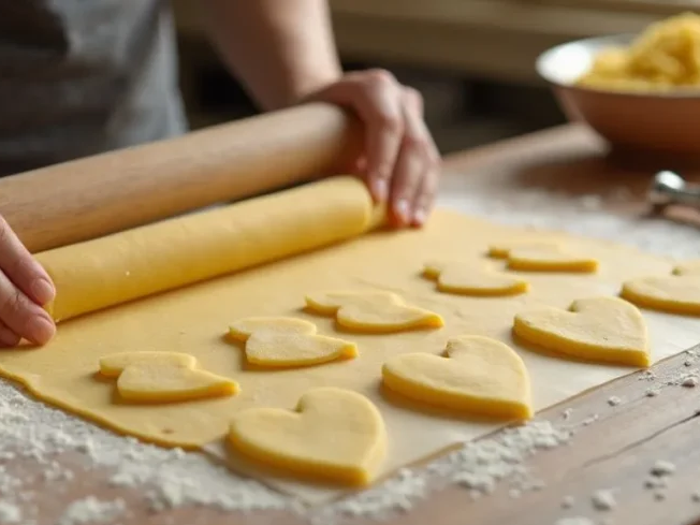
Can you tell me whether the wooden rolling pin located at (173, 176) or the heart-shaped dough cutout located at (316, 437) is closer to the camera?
the heart-shaped dough cutout

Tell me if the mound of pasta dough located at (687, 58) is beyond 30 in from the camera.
yes

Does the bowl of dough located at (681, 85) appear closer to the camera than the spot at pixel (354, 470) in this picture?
no

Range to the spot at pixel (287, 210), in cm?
121.0 cm

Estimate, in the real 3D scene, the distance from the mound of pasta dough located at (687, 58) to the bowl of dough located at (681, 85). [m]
0.022 m

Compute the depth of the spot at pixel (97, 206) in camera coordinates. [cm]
116.0 cm

